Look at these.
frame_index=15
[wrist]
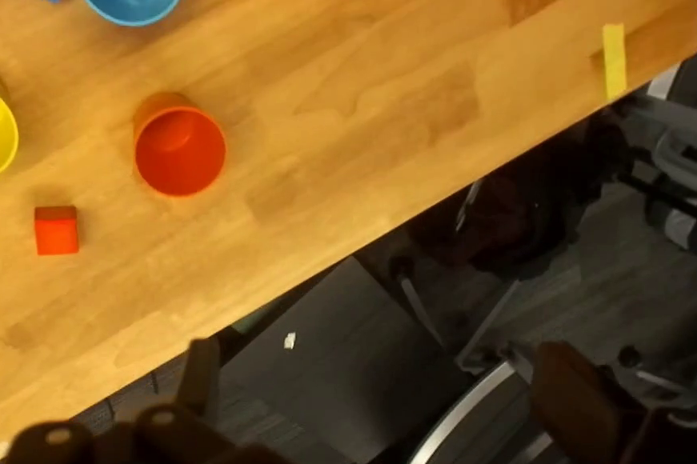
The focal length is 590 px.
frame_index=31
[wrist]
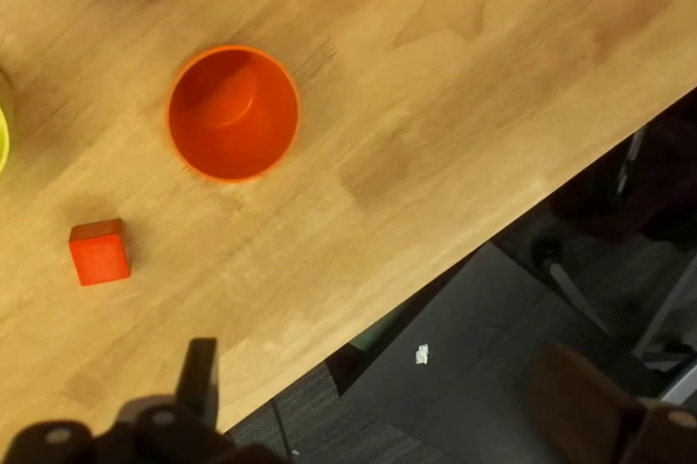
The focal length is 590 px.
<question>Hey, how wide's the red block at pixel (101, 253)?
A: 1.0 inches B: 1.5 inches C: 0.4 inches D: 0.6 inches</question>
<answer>B: 1.5 inches</answer>
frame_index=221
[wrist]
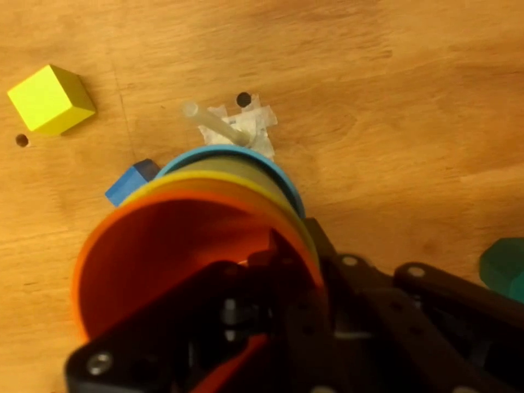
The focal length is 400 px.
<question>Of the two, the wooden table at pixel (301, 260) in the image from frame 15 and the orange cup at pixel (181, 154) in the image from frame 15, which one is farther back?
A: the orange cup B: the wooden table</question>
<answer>B: the wooden table</answer>
